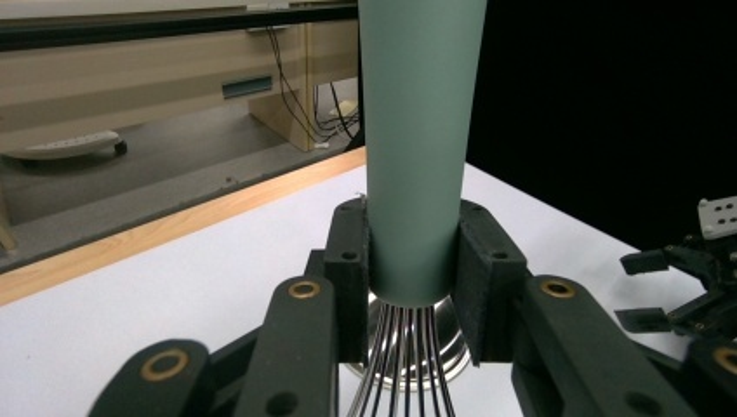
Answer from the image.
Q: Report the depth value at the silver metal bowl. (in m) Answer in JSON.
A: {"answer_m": 0.350}
